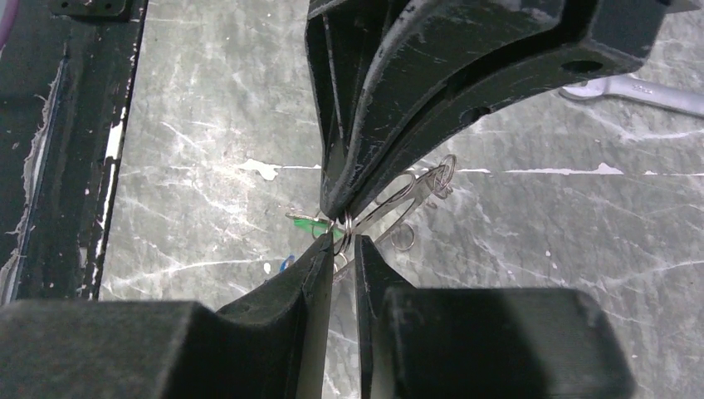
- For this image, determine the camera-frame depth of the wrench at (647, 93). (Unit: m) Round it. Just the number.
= 0.31
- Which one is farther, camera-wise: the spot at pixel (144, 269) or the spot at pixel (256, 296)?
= spot at pixel (144, 269)
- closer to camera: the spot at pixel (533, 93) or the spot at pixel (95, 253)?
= spot at pixel (533, 93)
